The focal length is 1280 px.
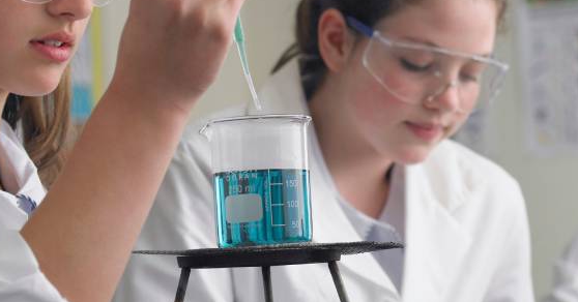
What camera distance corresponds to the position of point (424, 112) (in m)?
2.03

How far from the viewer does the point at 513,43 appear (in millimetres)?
4201

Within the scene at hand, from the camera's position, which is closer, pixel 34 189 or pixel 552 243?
pixel 34 189

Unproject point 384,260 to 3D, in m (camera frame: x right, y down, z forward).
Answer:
(0.16, 0.18, 2.15)

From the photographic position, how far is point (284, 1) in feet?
14.8

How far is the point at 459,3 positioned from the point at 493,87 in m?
0.18

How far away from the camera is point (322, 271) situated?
197 cm

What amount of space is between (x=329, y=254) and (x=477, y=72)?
3.52 ft

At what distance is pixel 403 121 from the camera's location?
6.72ft

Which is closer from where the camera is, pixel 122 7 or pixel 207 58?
pixel 207 58

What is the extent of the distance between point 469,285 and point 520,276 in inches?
5.9

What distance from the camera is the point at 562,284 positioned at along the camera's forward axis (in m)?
3.21

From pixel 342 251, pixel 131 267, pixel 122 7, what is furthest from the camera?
pixel 122 7

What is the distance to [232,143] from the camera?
114cm

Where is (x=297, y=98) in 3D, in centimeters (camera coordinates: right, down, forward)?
(2, -9, 216)

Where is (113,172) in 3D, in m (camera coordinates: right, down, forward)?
(-0.14, 0.02, 1.06)

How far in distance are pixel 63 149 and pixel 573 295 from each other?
5.95 feet

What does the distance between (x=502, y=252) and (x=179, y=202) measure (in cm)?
68

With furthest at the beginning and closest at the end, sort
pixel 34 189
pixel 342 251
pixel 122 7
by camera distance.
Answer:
pixel 122 7 > pixel 34 189 > pixel 342 251

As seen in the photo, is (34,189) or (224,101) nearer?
(34,189)

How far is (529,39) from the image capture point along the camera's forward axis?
4.20 metres

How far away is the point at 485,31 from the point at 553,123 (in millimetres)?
2135

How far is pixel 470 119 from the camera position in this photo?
4.19 metres
